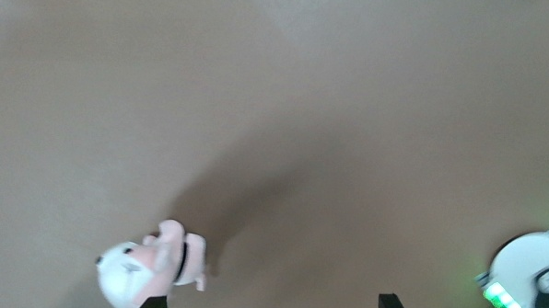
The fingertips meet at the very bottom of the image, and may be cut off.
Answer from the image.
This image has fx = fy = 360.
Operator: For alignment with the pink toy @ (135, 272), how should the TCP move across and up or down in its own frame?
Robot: left: 22.9 centimeters, down: 13.7 centimeters
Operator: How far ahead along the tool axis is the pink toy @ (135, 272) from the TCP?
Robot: ~36.0 centimeters
